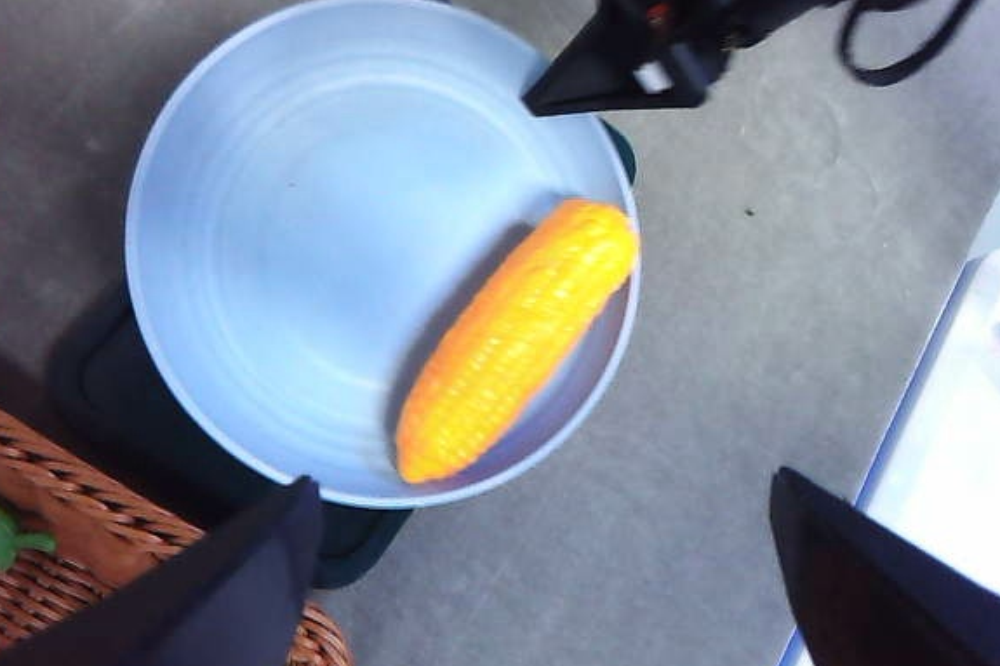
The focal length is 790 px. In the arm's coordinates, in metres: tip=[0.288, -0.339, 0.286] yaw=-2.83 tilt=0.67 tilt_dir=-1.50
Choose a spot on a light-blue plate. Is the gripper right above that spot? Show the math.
Light-blue plate: pixel (312, 218)
Going straight down, the gripper lands at: (447, 525)
Error right in the picture ≈ -0.069 m
Error up in the picture ≈ 0.138 m
Picture right, in the arm's axes = (cos(yaw), sin(yaw)) = (cos(-2.83), sin(-2.83)) = (-0.952, -0.307)
Picture up, in the arm's axes = (-sin(yaw), cos(yaw)) = (0.307, -0.952)
Move = error right × picture right + error up × picture up = -0.069 × (-0.952, -0.307) + 0.138 × (0.307, -0.952) = (0.108, -0.110) m
New position = tip + move = (0.288, -0.339) + (0.108, -0.110) = (0.396, -0.449) m
Length of the move = √(0.108² + (-0.110)²) = 0.154 m
Lined up (within 0.02 m)? 0.154 ≥ 0.02, so no
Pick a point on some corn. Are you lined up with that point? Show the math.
Corn: pixel (515, 334)
Going straight down, the gripper lands at: (447, 525)
Error right in the picture ≈ 0.023 m
Error up in the picture ≈ 0.079 m
Picture right, in the arm's axes = (cos(yaw), sin(yaw)) = (cos(-2.83), sin(-2.83)) = (-0.952, -0.307)
Picture up, in the arm's axes = (-sin(yaw), cos(yaw)) = (0.307, -0.952)
Move = error right × picture right + error up × picture up = 0.023 × (-0.952, -0.307) + 0.079 × (0.307, -0.952) = (0.002, -0.082) m
New position = tip + move = (0.288, -0.339) + (0.002, -0.082) = (0.290, -0.421) m
Length of the move = √(0.002² + (-0.082)²) = 0.082 m
Lined up (within 0.02 m)? 0.082 ≥ 0.02, so no
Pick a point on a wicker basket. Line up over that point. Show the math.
Wicker basket: pixel (49, 583)
Going straight down, the gripper lands at: (447, 525)
Error right in the picture ≈ -0.159 m
Error up in the picture ≈ -0.022 m
Picture right, in the arm's axes = (cos(yaw), sin(yaw)) = (cos(-2.83), sin(-2.83)) = (-0.952, -0.307)
Picture up, in the arm's axes = (-sin(yaw), cos(yaw)) = (0.307, -0.952)
Move = error right × picture right + error up × picture up = -0.159 × (-0.952, -0.307) + (-0.022) × (0.307, -0.952) = (0.145, 0.070) m
New position = tip + move = (0.288, -0.339) + (0.145, 0.070) = (0.433, -0.269) m
Length of the move = √(0.145² + 0.070²) = 0.161 m
Lined up before moving (within 0.02 m)? 0.161 ≥ 0.02, so no
